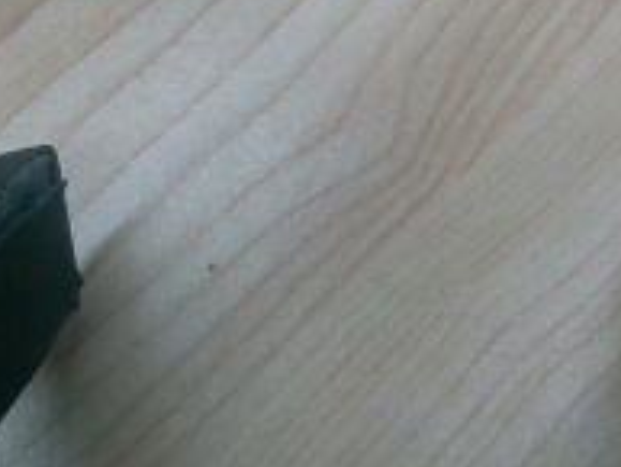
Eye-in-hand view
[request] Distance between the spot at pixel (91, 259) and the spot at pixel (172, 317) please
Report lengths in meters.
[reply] 0.015 m
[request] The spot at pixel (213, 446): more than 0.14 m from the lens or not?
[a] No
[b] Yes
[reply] [a]
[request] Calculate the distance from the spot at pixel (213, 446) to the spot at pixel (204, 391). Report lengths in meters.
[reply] 0.007 m
